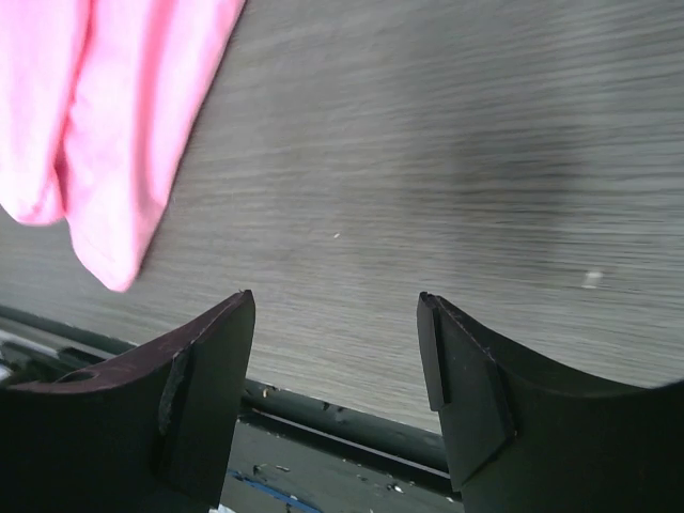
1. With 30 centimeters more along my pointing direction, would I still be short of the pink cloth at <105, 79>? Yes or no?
No
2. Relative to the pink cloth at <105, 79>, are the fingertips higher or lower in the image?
Lower
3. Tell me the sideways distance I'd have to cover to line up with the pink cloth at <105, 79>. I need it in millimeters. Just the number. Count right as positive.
-127
